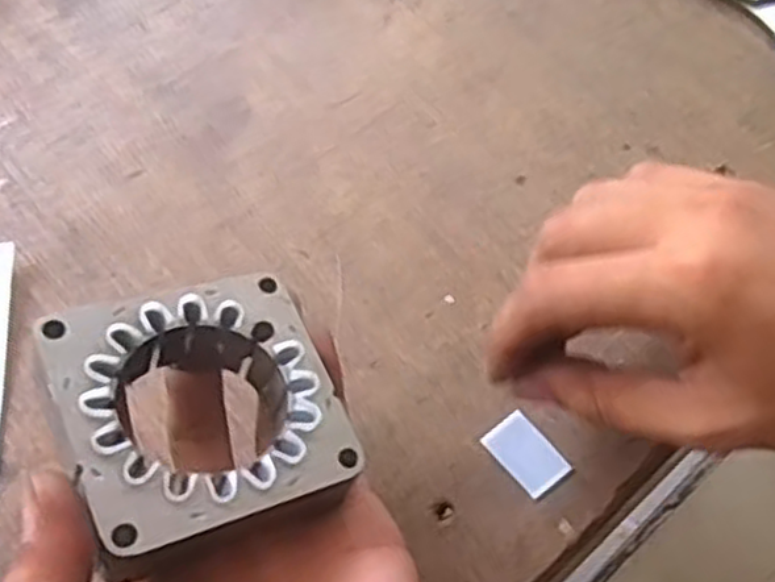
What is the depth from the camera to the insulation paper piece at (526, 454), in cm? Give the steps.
Edge pixels: (496, 424), (555, 487)
Physical size across the line of sight ≈ 3.2 cm
Apparent size = √((555 - 496)² + (487 - 424)²) = 86 px
Focal length ≈ 900 px
Distance from the camera = focal length · physical size / apparent size = 900 · 3.2 / 86 = 33.5 cm
